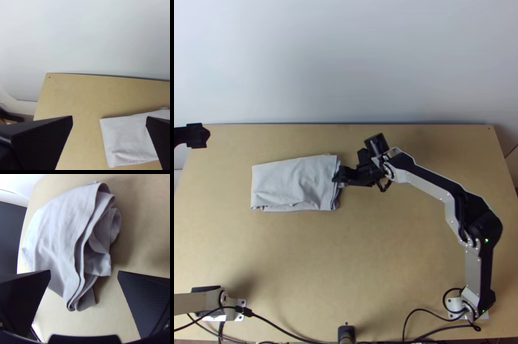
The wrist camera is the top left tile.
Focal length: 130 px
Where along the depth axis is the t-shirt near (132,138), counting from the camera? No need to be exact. 0.38m
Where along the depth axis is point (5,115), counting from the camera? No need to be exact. 1.35m
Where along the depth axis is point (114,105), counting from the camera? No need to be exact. 0.49m
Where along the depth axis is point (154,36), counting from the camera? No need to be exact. 0.38m
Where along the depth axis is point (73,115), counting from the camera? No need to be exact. 0.48m
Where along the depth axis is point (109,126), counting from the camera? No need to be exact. 0.43m
